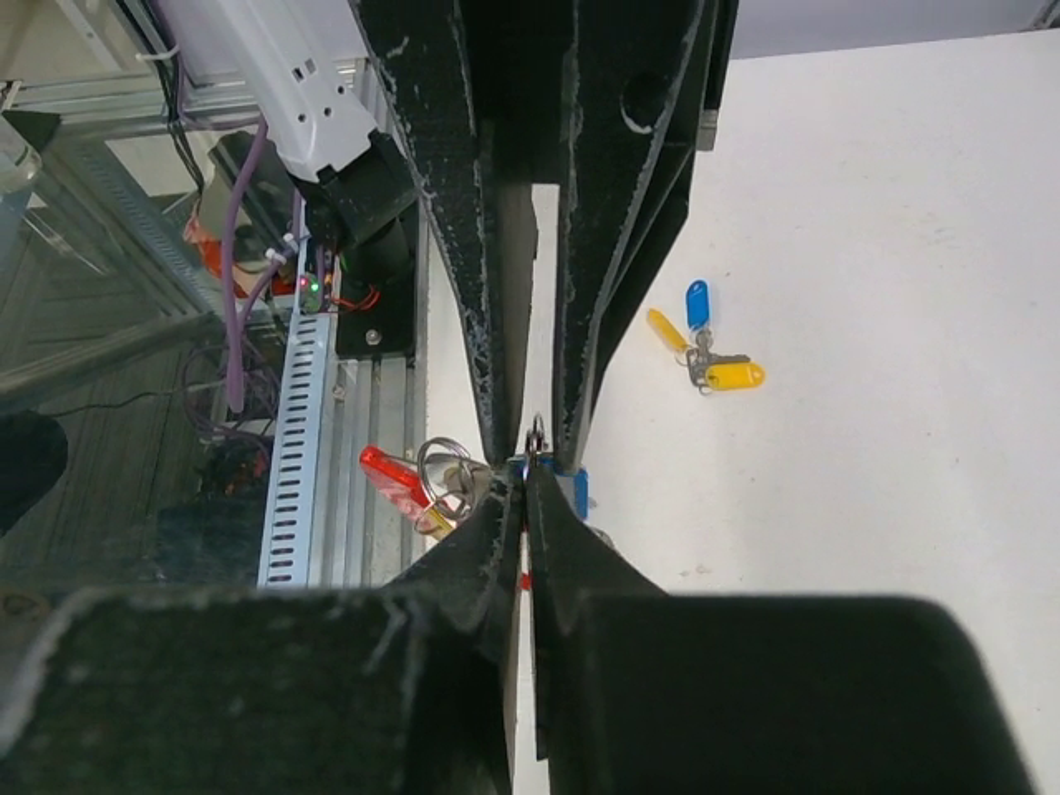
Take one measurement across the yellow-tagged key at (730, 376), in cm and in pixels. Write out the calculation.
Physical size ≈ 4.8 cm
Edges: (706, 376), (764, 376)
Apparent size = 764 − 706 = 58 px
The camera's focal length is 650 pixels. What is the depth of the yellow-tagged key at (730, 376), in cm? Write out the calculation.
Depth = focal length × physical size ÷ apparent size = 650 × 4.8 ÷ 58 = 53.8 cm
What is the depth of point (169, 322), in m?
1.08
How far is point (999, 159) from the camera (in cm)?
62.0
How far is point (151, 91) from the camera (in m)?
0.74
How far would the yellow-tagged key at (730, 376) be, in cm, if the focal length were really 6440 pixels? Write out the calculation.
Depth = focal length × physical size ÷ apparent size = 6440 × 4.8 ÷ 58 = 533.0 cm
